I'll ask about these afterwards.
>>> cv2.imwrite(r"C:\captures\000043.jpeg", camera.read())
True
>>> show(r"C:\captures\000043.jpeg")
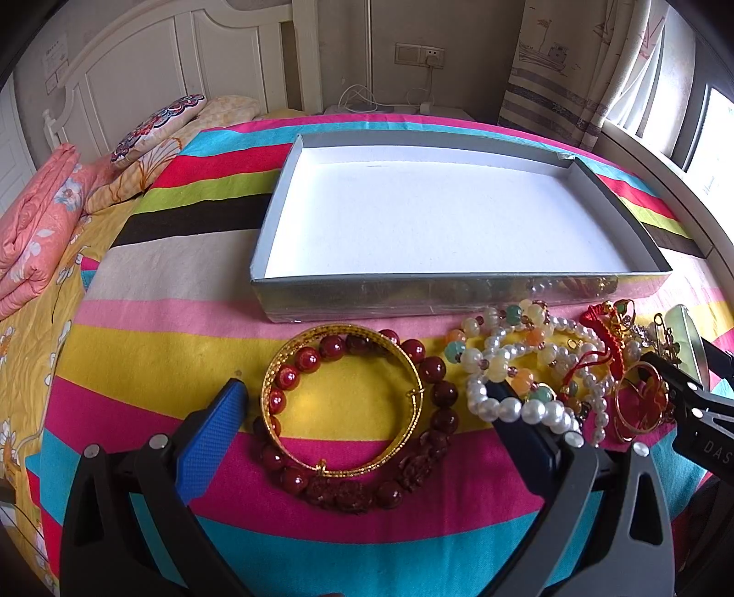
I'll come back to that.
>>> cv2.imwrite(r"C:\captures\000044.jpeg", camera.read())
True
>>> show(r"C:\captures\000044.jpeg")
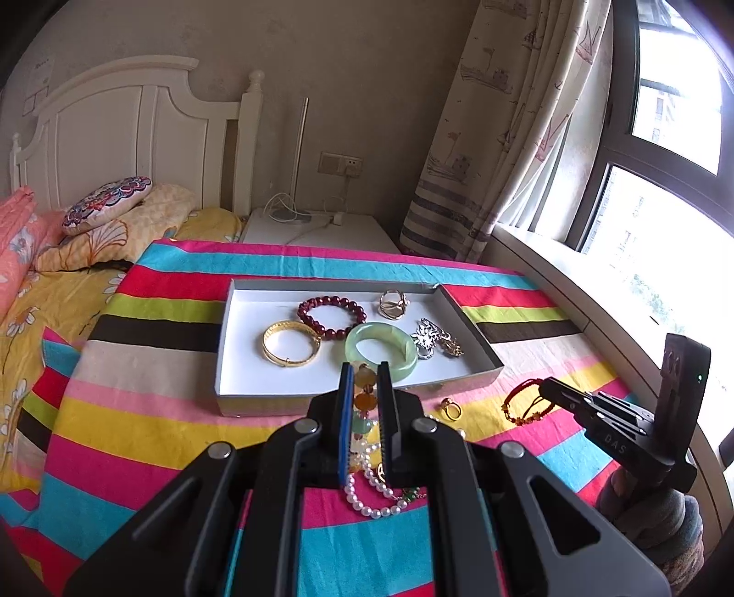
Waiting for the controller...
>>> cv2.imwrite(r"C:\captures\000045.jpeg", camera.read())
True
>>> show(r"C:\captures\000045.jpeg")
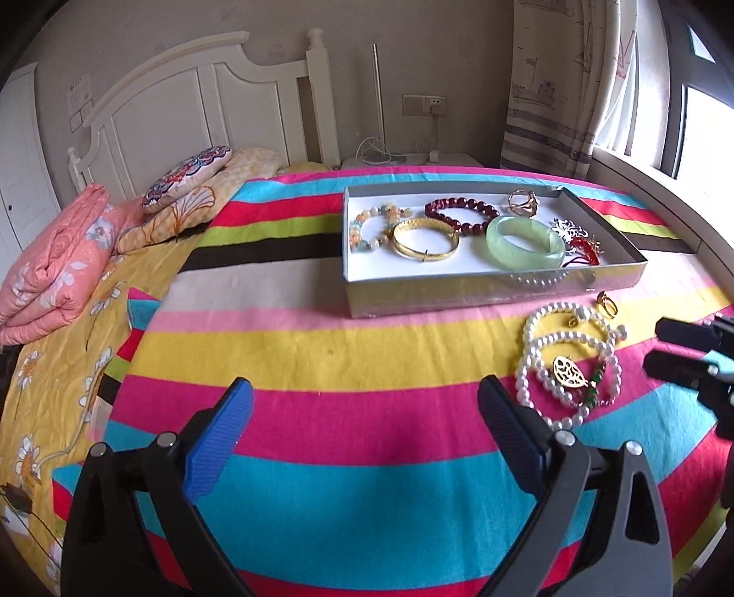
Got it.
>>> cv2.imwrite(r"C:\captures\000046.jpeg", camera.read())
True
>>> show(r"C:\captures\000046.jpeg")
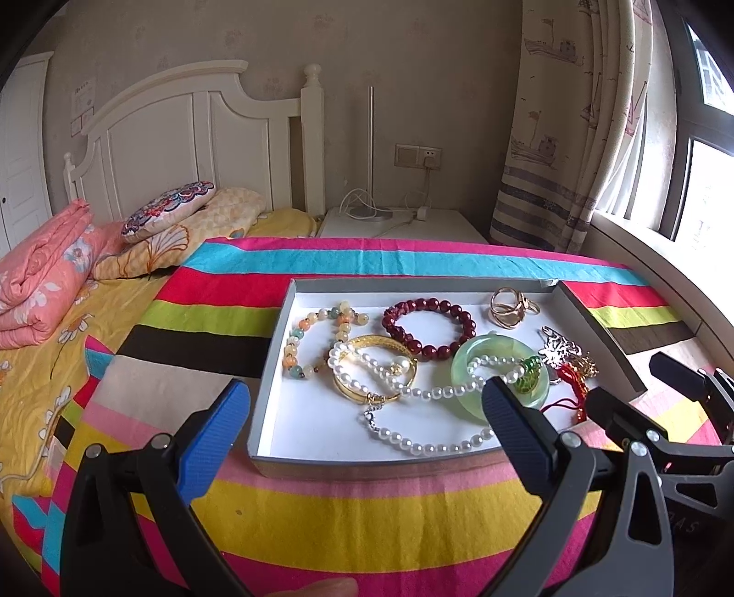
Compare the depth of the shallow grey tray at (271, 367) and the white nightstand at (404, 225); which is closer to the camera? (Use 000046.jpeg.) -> The shallow grey tray, it seems.
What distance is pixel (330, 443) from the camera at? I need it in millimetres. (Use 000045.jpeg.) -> I'd say 132 mm.
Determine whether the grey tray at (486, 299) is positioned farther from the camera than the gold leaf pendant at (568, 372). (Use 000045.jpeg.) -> Yes.
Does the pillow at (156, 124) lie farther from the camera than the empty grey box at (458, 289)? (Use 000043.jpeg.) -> Yes.
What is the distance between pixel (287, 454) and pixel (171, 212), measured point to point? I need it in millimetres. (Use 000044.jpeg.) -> They're about 983 mm apart.
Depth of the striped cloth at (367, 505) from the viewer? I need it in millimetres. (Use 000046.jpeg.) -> Depth: 126 mm.
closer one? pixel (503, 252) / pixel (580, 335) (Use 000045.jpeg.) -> Pixel (580, 335).
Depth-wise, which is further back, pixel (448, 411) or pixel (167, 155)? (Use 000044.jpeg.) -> I'd go with pixel (167, 155).
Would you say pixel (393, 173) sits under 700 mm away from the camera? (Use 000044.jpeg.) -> No.
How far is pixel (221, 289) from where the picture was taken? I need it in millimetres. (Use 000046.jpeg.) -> About 298 mm.
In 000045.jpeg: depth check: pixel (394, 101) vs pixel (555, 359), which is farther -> The farther one is pixel (394, 101).
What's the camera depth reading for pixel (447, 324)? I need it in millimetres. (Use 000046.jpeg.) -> Maybe 251 mm.
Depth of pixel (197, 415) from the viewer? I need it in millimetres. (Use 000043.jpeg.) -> I'd say 78 mm.
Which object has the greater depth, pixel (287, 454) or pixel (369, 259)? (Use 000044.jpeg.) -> pixel (369, 259)
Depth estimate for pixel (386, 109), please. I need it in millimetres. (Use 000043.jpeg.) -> Close to 768 mm.
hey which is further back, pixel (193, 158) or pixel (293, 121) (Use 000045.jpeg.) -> I'd go with pixel (293, 121).
